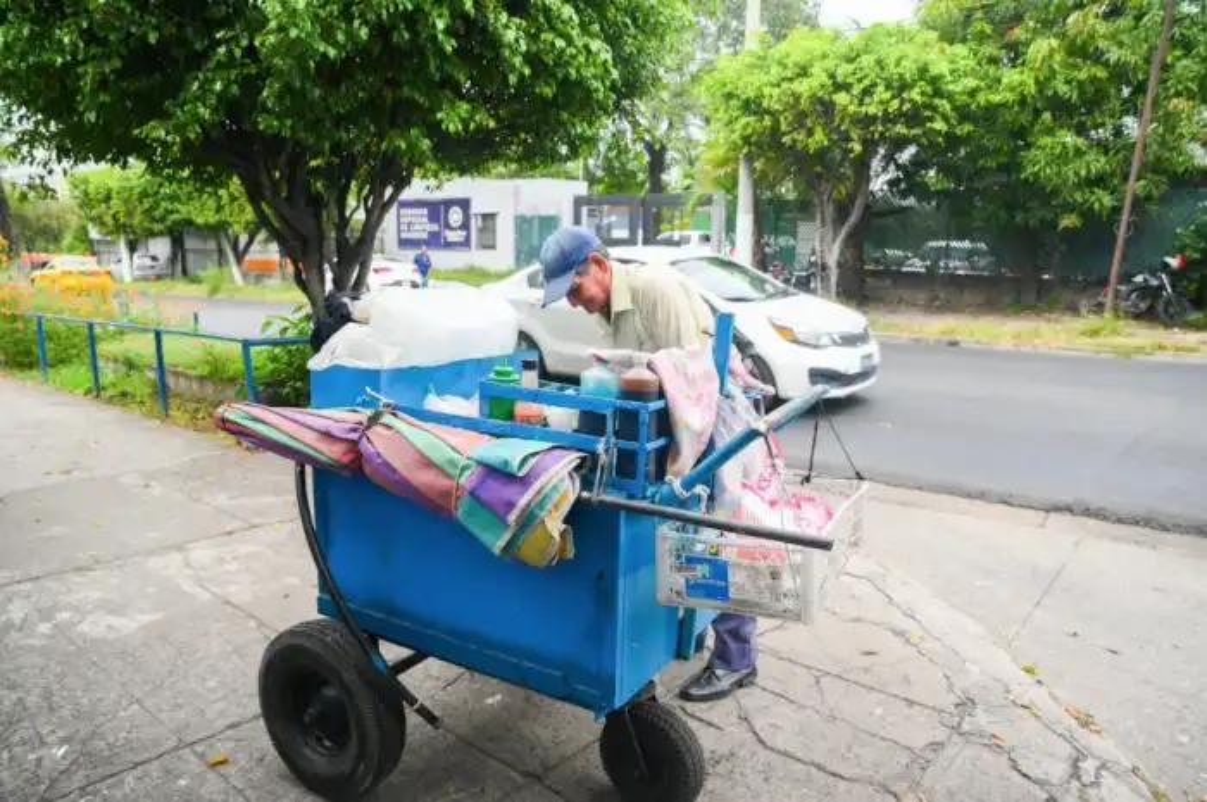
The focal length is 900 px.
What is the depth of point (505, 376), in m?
2.709
